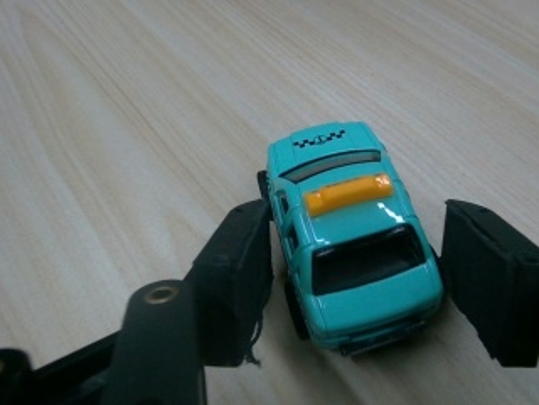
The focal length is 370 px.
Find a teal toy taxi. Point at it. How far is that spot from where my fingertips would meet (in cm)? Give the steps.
Where the fingertips would meet: at (355, 223), depth ≈ 11.2 cm
Teal toy taxi: at (362, 286), depth ≈ 7.8 cm
Forward = object depth - fingertip depth = 7.8 - 11.2 = -3.4 cm
Right of the fingertips ≈ -0.1 cm
Down from the fingertips ≈ 1.1 cm
Straight-line distance = √(forward² + right² + down²) = √((-3.4)² + (-0.1)² + 1.1²) = 3.6 cm
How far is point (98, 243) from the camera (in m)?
0.12
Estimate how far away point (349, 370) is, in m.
0.10
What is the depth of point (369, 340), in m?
0.08
